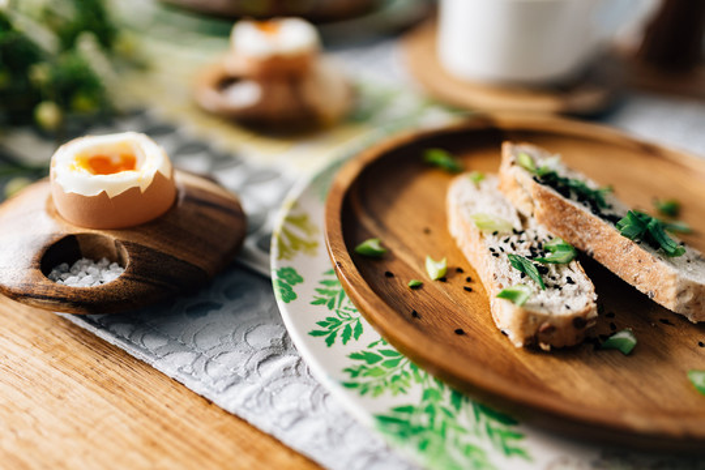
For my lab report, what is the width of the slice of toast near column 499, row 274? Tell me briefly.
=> 3.1 cm
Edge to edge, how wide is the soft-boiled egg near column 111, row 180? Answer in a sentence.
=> My estimate is 4.4 cm.
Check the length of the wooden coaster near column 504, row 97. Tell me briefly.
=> close to 10.9 cm
